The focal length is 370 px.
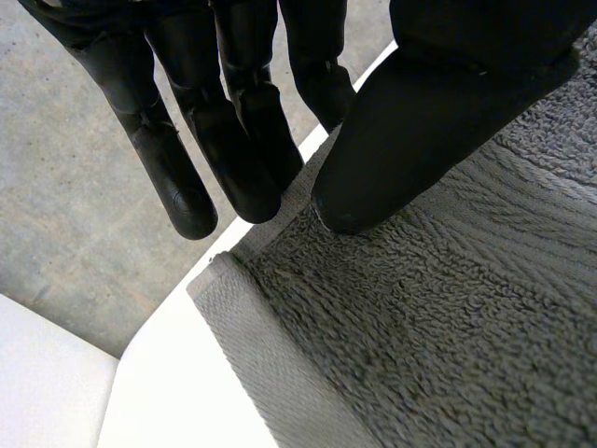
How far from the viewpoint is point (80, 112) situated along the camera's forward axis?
50.2 centimetres

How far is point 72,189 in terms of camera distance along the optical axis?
533 mm

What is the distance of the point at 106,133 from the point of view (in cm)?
52.1

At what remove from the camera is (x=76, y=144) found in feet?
1.680

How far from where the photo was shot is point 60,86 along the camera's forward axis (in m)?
0.482

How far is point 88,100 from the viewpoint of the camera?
1.644ft

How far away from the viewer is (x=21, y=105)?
475 mm
